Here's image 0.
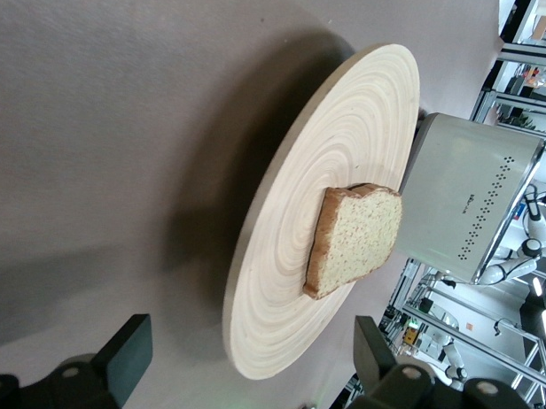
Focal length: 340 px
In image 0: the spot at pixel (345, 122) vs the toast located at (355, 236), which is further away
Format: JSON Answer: {"value": "toast located at (355, 236)"}
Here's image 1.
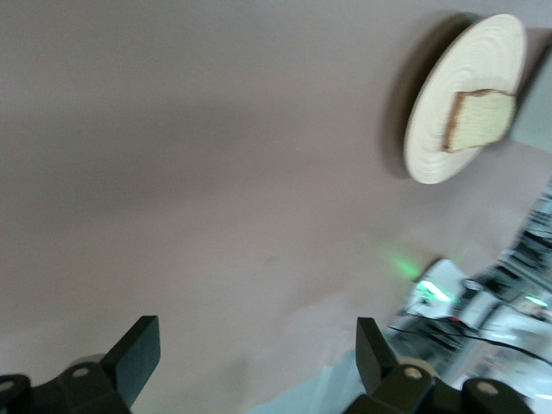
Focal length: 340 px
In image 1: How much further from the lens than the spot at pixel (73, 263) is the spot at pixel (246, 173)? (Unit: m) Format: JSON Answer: {"value_m": 0.074}
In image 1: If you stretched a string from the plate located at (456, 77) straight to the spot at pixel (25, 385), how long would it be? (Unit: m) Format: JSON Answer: {"value_m": 0.680}
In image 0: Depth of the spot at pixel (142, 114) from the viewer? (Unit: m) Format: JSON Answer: {"value_m": 0.152}
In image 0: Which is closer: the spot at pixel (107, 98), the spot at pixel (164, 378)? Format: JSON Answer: {"value": "spot at pixel (107, 98)"}
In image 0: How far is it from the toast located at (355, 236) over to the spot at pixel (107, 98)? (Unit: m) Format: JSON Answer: {"value_m": 0.277}
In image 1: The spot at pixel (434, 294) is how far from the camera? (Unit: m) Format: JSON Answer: {"value_m": 1.015}
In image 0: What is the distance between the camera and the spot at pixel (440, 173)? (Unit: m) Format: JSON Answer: {"value_m": 0.542}
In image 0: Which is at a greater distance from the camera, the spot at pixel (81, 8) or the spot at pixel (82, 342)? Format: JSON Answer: {"value": "spot at pixel (82, 342)"}
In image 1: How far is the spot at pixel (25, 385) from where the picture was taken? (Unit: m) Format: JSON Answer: {"value_m": 0.098}
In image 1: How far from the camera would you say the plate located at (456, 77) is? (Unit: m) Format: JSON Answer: {"value_m": 0.581}
